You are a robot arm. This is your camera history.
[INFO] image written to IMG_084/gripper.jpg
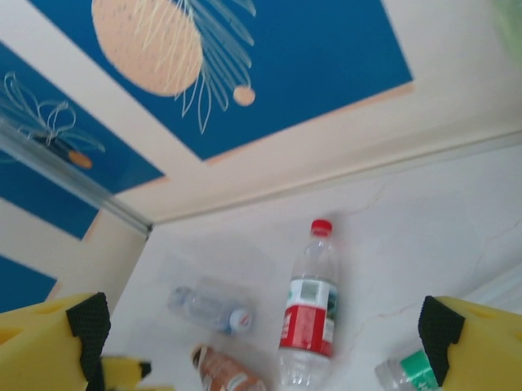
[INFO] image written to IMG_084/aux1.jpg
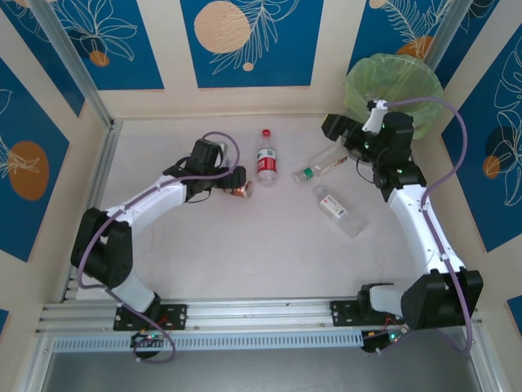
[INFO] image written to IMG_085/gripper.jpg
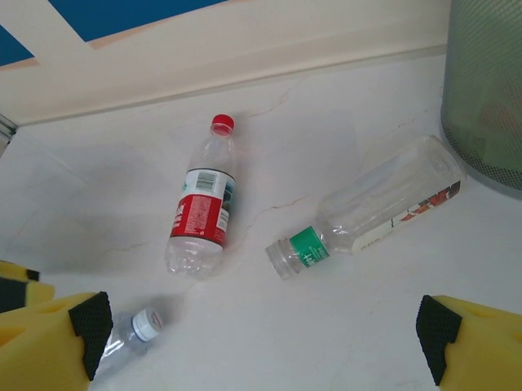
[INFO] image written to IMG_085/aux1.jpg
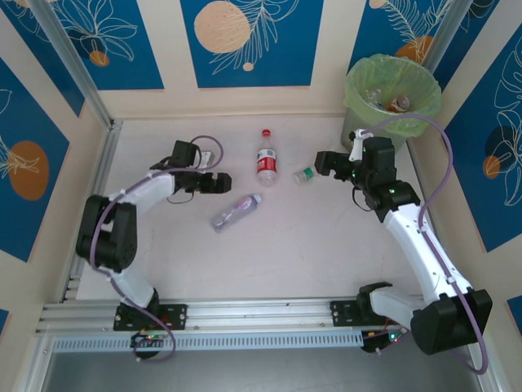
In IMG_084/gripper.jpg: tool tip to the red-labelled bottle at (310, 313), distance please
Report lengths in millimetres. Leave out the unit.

327

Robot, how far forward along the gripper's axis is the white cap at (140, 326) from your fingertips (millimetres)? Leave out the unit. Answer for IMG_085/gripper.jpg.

181

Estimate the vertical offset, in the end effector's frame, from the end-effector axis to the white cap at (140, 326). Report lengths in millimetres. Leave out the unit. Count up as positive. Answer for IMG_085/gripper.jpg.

-217

